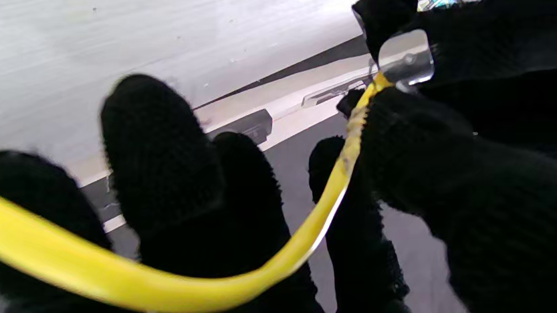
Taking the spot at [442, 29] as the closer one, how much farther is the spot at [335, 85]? 23.6 in
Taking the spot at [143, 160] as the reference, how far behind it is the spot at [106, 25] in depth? 6.8 in
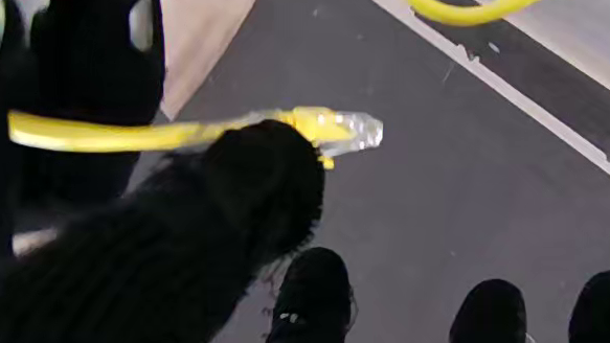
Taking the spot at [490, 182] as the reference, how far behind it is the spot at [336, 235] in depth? 3.8 in
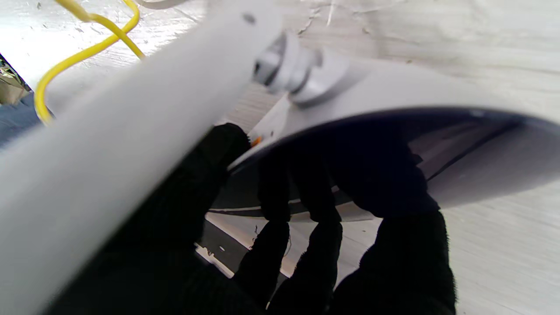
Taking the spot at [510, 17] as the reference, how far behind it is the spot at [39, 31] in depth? 9.1 in
